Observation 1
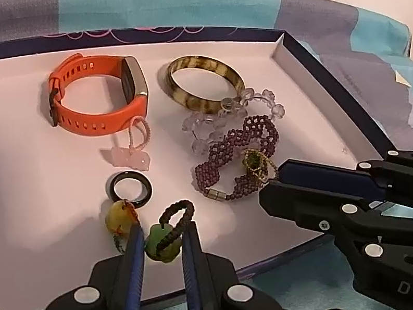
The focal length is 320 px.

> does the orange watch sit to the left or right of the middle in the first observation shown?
left
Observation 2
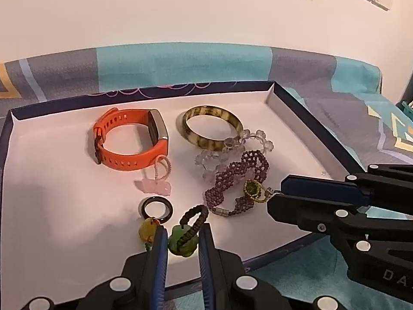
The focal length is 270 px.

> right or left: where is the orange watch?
left
